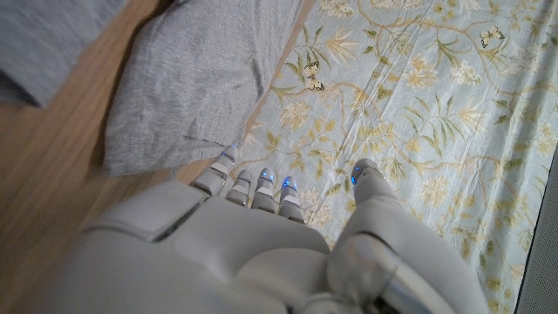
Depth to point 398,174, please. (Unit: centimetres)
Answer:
It's about 53.0 cm away.
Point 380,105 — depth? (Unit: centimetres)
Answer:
That's 55.1 cm.
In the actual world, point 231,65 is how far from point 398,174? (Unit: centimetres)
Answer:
About 49.6 cm apart.
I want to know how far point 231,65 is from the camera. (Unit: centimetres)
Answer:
The camera is 24.9 cm from point 231,65.
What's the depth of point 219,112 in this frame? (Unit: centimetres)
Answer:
The camera is 27.6 cm from point 219,112.
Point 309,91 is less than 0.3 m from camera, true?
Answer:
No
